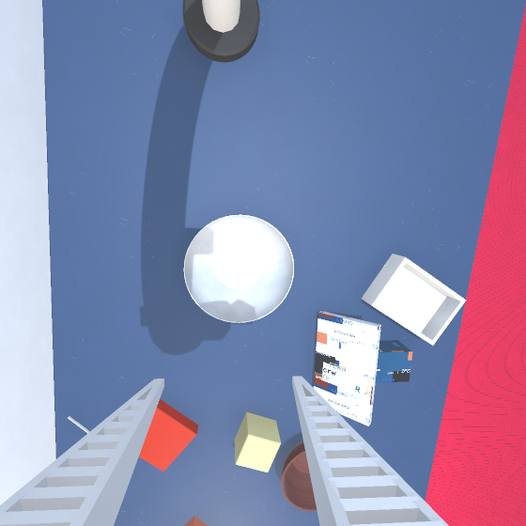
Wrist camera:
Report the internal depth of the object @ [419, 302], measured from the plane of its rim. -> 2.8 centimetres
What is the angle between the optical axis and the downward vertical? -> 12°
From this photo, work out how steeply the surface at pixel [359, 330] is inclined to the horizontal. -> 43°
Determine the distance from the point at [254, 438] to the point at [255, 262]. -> 24.4 centimetres
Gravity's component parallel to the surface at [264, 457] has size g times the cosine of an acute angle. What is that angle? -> 90°
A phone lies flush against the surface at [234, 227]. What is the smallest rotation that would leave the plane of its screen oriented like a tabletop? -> 40°
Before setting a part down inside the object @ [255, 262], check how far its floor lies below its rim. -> 4.6 centimetres
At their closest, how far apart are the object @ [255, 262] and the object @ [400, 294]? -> 12.3 centimetres
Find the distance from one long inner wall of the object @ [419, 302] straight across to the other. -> 7.0 centimetres
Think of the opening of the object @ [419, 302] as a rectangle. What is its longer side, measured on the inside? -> 10.7 centimetres
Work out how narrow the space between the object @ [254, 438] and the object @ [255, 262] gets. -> 16.3 centimetres
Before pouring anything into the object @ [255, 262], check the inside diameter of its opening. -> 13.5 centimetres
